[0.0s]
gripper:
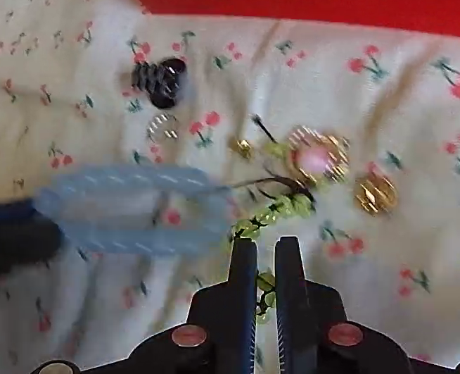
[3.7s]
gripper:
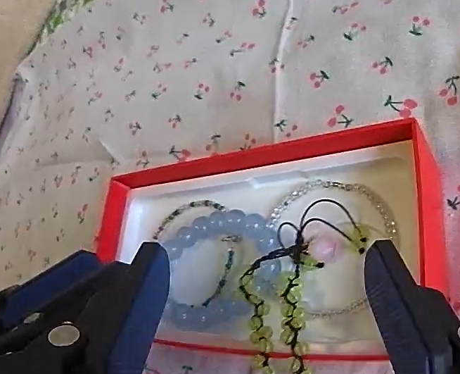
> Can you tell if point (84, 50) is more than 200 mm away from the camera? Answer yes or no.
Yes
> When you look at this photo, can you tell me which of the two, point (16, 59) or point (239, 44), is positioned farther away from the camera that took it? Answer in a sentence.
I'd go with point (16, 59).
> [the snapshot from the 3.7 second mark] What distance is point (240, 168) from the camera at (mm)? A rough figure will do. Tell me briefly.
Close to 214 mm.
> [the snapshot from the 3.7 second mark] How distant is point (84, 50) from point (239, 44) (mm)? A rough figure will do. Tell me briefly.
217 mm
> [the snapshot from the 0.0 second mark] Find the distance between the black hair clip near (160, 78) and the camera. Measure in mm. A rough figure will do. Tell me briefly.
194 mm.
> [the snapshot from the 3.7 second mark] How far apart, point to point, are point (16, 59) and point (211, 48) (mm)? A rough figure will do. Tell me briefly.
Best guess: 360 mm.
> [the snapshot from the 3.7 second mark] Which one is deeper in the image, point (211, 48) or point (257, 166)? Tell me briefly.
point (211, 48)
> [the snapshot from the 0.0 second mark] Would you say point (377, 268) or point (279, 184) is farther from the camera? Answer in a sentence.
Point (279, 184) lies farther out.
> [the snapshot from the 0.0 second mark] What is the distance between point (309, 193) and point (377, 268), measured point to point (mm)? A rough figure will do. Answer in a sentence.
I'd say 38 mm.
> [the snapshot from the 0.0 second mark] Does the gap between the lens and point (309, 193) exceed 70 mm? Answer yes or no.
Yes
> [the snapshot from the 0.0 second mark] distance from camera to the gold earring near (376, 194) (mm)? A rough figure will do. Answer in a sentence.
It's roughly 149 mm from the lens.
